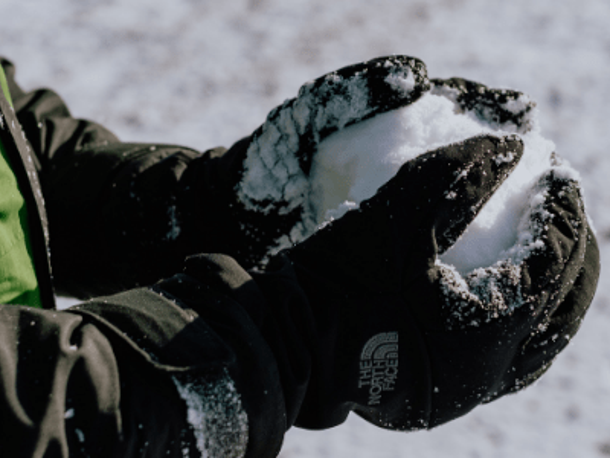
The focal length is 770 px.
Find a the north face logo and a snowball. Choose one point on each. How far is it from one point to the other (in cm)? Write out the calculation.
The north face logo: pixel (378, 365), depth ≈ 42.1 cm
Snowball: pixel (410, 139), depth ≈ 47.4 cm
Gap across the image ≈ 13.1 cm
Depth gap = 47.4 − 42.1 = 5.3 cm
Total distance = √(gap across the image² + depth gap²) = √(13.1² + 5.3²) = 14.1 cm
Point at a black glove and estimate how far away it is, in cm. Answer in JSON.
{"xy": [429, 304], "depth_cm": 41.3}
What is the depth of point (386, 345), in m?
0.42
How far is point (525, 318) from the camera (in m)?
0.43
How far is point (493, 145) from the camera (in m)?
0.45
